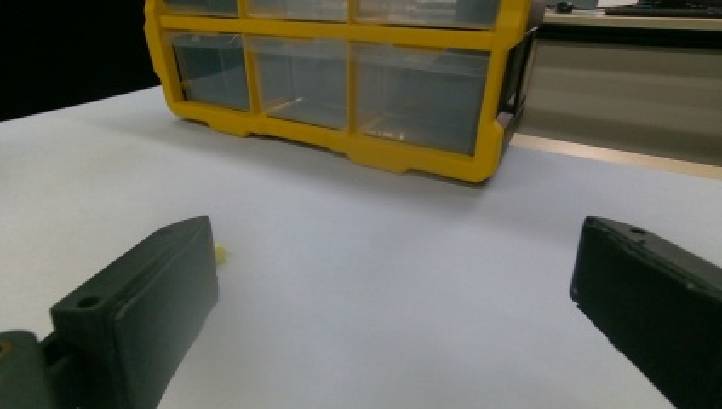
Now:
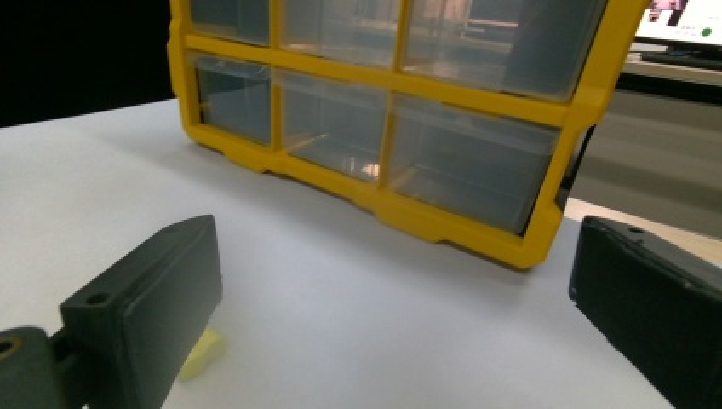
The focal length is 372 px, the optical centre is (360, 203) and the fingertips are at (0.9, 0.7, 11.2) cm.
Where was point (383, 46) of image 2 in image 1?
[340, 4]
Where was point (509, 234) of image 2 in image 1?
[463, 155]
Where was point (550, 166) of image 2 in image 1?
[486, 86]
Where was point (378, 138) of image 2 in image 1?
[344, 87]
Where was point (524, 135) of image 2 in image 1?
[462, 63]
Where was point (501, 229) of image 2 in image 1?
[456, 152]
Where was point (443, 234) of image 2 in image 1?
[408, 164]
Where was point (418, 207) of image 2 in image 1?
[385, 143]
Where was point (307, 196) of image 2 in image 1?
[288, 151]
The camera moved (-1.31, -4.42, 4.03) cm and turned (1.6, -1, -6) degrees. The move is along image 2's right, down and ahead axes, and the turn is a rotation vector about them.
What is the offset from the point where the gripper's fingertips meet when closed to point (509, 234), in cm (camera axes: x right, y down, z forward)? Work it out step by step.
In image 1: (463, 155)
Lens distortion: small
Without the rotation = (463, 155) rotated by (-1.6, 1, 6) degrees = (474, 177)
Shift in y = 177 - 234 = -57 px
Pixels from centre = 177 - 203 = -26 px
Depth = (focal length * move down - pixels from centre * move ahead) / shift = (372 * (-4.42) - (-26) * 4.03) / (-57) = (-1644.24 - (-104.78)) / (-57) = -1539.46 / (-57) = 27.0 cm
Right of the camera = (x - centre x) * depth / focal length = (509 - 360) * 27.0 / 372 = 10.8 cm
Down from the camera = (y - centre y) * depth / focal length = (234 - 203) * 27.0 / 372 = 2.2 cm
Offset = (right, down, depth) - fingertips = (10.8, 2.2, 27.0) - (0.9, 0.7, 11.2) = (9.9, 1.5, 15.8) cm
Is that point where the fingertips would close? no
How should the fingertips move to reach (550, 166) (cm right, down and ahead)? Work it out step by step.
In image 1: (486, 86)
Lens distortion: small
Without the rotation = (486, 86) rotated by (-1.6, 1, 6) degrees = (503, 111)
Shift in y = 111 - 166 = -55 px
Pixels from centre = 111 - 203 = -92 px
Depth = (focal length * move down - pixels from centre * move ahead) / shift = (372 * (-4.42) - (-92) * 4.03) / (-55) = (-1644.24 - (-370.76)) / (-55) = -1273.48 / (-55) = 23.2 cm
Right of the camera = (x - centre x) * depth / focal length = (550 - 360) * 23.2 / 372 = 11.8 cm
Down from the camera = (y - centre y) * depth / focal length = (166 - 203) * 23.2 / 372 = -2.3 cm
Offset = (right, down, depth) - fingertips = (11.8, -2.3, 23.2) - (0.9, 0.7, 11.2) = (10.9, -3.0, 12.0) cm
Is that point where the fingertips would close? no
